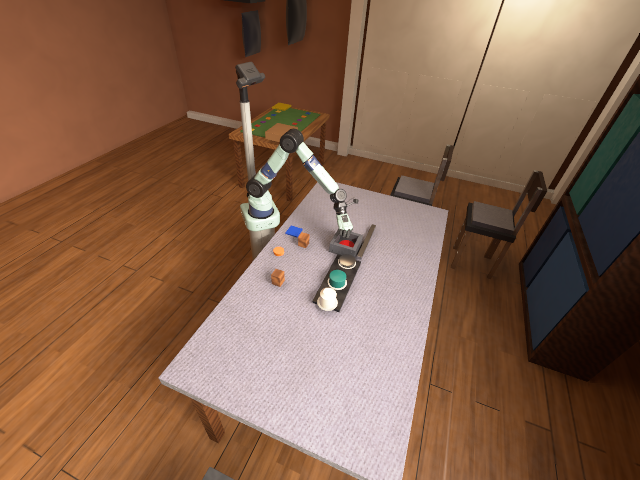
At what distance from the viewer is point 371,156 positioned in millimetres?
4381

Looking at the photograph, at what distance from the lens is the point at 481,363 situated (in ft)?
7.232

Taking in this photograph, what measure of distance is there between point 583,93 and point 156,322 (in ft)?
14.195

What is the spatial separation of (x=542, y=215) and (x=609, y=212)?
1.949 meters

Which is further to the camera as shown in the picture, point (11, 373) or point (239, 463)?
point (11, 373)

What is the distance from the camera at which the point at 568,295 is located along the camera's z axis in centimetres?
199.5

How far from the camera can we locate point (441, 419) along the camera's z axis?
1918 mm

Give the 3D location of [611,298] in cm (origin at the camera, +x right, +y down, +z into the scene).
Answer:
(155.2, 31.1, 173.5)

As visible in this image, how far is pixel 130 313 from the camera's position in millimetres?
2360

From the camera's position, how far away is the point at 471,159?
3937mm

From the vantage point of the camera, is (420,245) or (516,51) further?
(516,51)

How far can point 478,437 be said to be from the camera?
73.03 inches

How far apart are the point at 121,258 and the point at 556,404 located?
3.354 meters

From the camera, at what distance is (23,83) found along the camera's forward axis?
3154 millimetres

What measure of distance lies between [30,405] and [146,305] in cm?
81.0

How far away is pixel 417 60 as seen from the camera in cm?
353.5

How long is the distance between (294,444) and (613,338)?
1934 millimetres

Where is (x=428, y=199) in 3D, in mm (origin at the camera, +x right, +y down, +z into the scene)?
(914, -341, 2744)

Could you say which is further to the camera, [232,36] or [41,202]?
[232,36]

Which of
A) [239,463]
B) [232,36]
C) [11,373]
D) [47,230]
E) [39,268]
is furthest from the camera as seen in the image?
[232,36]

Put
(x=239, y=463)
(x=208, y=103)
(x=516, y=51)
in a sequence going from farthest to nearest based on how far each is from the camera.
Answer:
(x=208, y=103) → (x=516, y=51) → (x=239, y=463)

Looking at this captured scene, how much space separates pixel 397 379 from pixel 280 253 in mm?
873

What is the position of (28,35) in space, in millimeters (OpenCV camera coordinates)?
(-2761, -1937, 3086)
